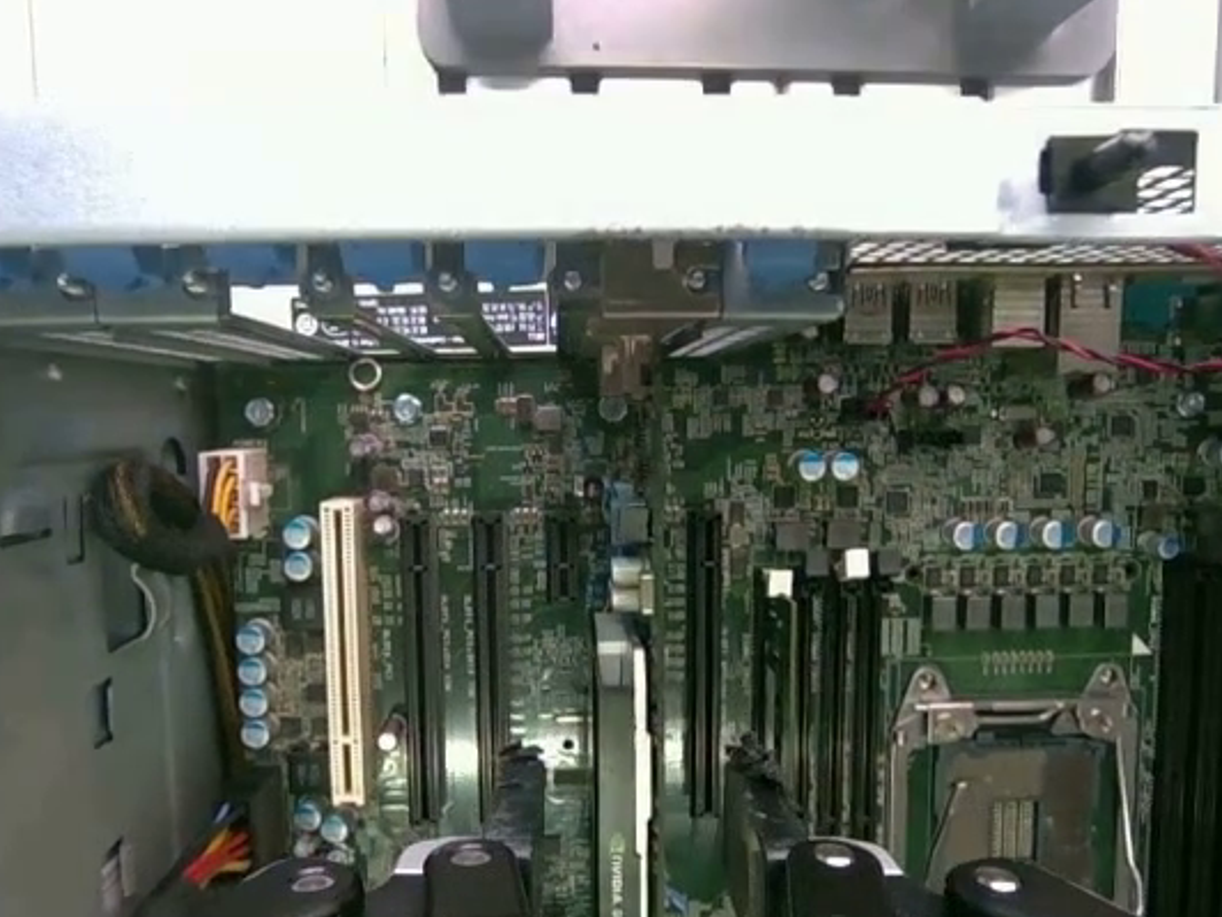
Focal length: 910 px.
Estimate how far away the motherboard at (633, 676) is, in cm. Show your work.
Real size ≈ 27.3 cm
Endpoints: (243, 729), (1163, 606)
Size in pixels = √((1163 − 243)² + (729 − 606)²) = 928 px
Distance = focal length × real size / size in pixels = 910 × 27.3 / 928 = 26.8 cm
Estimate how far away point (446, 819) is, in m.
0.266
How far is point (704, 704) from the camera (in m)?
0.265
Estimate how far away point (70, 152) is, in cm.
10.4
